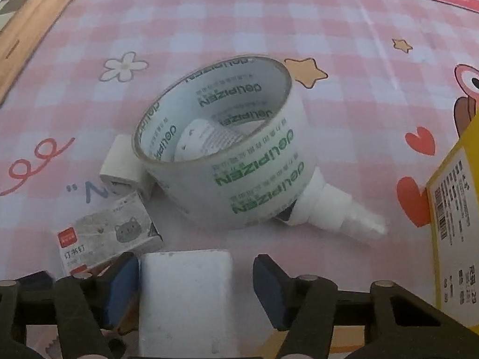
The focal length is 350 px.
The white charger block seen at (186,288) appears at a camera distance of 14.9 centimetres.
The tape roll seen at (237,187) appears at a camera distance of 14.3 centimetres.
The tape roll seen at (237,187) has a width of 7.2 centimetres.
